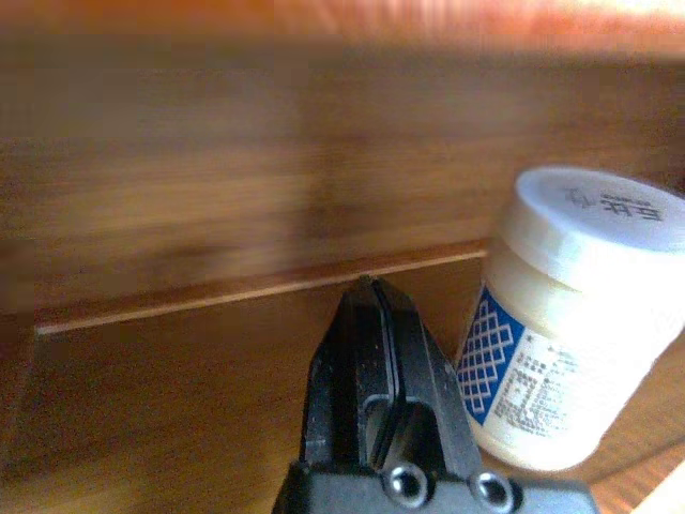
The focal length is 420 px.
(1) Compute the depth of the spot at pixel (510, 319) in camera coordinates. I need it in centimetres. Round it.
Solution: 13 cm.
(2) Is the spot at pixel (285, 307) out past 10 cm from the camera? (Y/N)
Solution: Y.
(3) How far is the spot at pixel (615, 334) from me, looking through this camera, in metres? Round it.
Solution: 0.11 m.
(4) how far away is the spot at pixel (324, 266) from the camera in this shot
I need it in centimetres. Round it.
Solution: 25 cm.
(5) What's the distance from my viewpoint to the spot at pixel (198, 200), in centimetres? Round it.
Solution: 20 cm.
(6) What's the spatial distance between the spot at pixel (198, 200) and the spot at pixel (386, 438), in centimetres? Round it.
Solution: 16 cm.
